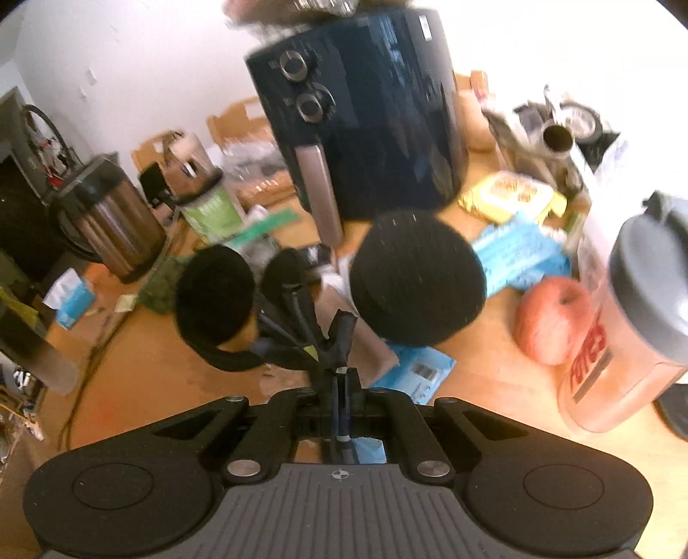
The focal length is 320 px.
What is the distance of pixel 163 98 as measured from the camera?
33.92 inches

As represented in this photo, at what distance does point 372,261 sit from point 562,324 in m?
0.164

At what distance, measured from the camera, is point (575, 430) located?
195mm

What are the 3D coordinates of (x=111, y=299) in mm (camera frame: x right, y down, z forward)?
(-480, 3, 556)

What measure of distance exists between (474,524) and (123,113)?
1584 mm

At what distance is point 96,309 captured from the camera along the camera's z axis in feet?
1.821

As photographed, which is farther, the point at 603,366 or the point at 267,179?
the point at 267,179

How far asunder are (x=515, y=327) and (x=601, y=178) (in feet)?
0.616

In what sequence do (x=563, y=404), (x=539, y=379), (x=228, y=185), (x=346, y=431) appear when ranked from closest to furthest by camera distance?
(x=346, y=431)
(x=563, y=404)
(x=539, y=379)
(x=228, y=185)

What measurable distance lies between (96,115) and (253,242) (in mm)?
1490

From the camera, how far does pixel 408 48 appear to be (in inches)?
9.91

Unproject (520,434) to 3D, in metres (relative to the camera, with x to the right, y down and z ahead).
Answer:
(0.048, 0.036, 0.070)

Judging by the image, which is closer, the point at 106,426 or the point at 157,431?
the point at 157,431

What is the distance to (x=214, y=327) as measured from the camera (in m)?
0.321

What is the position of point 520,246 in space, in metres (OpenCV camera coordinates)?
(0.185, -0.053, 0.290)

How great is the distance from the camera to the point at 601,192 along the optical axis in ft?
0.766

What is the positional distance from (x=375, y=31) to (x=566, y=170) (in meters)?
0.263

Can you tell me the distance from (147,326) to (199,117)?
31.29 inches

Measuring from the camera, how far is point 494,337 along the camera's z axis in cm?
27.7

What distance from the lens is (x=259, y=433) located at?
0.243ft

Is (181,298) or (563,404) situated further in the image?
(181,298)

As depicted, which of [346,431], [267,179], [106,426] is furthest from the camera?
[267,179]

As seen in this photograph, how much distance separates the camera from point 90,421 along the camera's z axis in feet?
1.164
